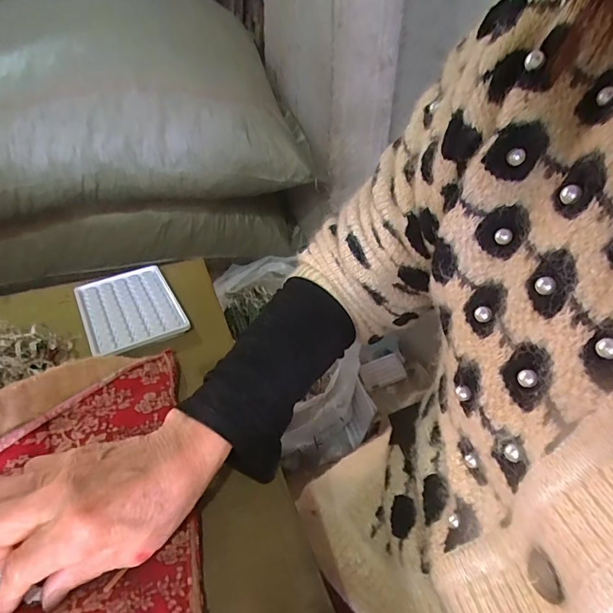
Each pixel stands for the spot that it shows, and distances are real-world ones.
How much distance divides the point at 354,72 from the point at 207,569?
1310 millimetres

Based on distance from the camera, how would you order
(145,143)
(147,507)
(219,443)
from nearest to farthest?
(147,507)
(219,443)
(145,143)

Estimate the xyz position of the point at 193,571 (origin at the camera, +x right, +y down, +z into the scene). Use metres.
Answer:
(-0.070, 0.165, 0.267)

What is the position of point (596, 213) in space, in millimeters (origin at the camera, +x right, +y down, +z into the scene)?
(115, -37, 171)

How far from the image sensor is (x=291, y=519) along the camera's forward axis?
0.988ft

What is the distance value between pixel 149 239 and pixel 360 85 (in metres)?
0.817

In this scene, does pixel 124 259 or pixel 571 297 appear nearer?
pixel 571 297

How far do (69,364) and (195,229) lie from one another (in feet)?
3.808

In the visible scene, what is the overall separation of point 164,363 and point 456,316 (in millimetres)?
273

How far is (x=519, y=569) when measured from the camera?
0.654 feet

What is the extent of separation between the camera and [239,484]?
31.8 centimetres

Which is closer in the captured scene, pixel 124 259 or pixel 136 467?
pixel 136 467

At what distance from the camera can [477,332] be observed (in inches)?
8.58

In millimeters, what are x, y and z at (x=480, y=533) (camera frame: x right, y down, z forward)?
(86, 113, 214)

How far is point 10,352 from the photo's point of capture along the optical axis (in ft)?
1.301

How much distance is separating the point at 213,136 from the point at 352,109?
428mm

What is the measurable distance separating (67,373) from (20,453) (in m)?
0.067

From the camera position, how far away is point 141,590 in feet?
0.840

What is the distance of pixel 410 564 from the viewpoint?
28.8 cm

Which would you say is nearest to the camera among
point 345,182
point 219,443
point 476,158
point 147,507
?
point 476,158

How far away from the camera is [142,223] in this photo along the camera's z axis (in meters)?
1.330

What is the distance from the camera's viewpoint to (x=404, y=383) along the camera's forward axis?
1.307 metres

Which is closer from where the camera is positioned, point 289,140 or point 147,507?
point 147,507
